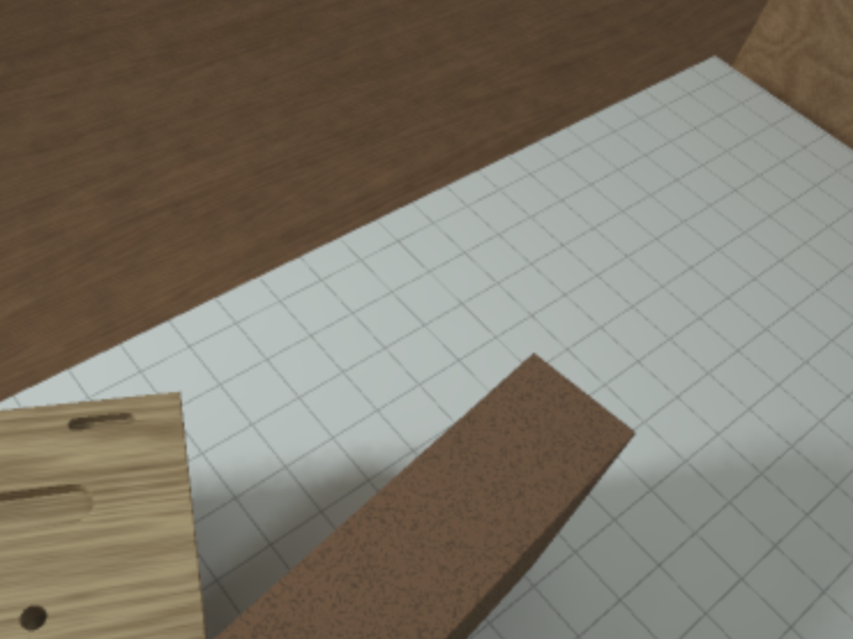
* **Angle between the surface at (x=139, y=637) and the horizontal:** 0 degrees
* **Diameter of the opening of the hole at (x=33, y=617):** 0.7 cm
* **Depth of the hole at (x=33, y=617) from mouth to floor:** 0.9 cm
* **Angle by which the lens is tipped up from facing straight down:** 41 degrees
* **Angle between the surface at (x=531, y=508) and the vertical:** 90 degrees
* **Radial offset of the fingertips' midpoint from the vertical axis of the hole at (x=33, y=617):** 9.0 cm
